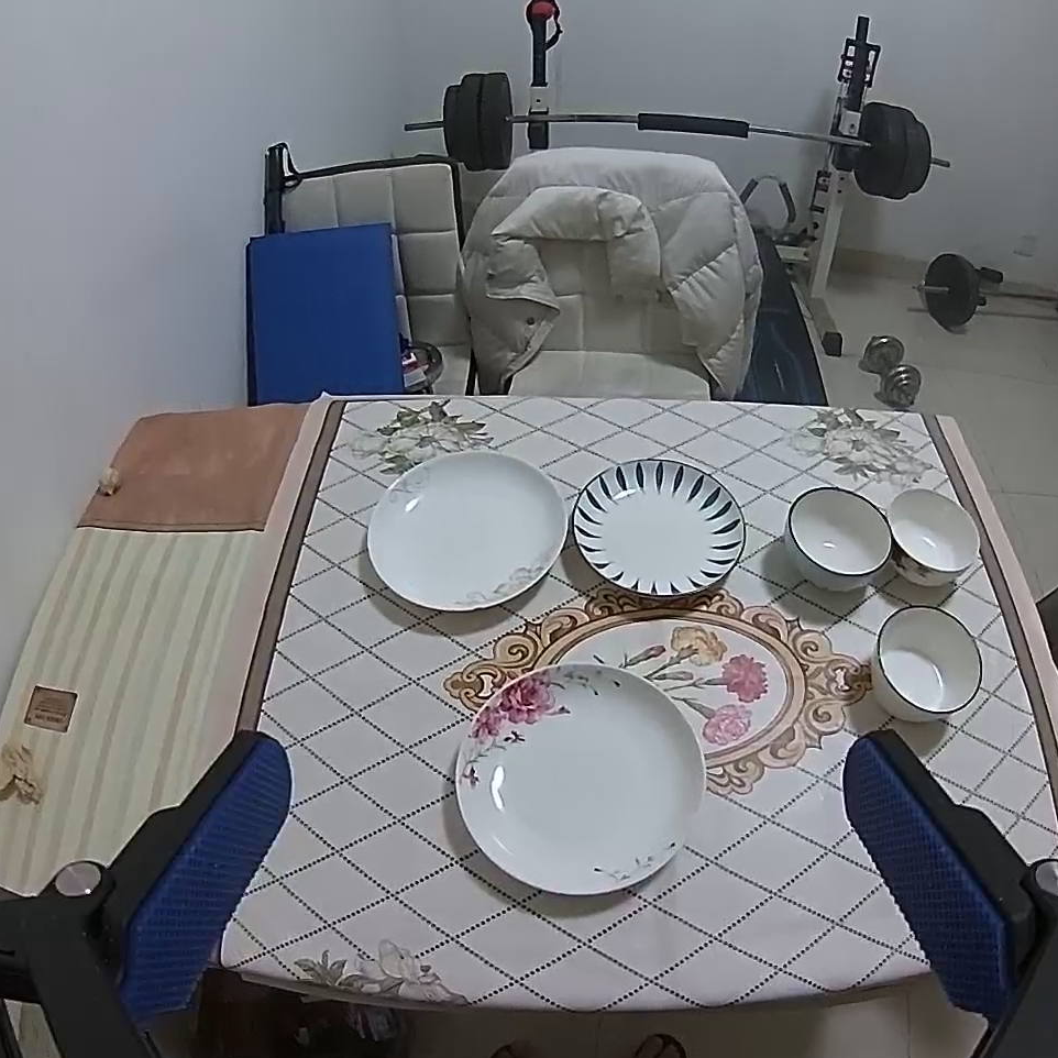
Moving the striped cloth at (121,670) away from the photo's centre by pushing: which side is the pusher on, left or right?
right
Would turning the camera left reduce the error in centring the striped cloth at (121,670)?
yes
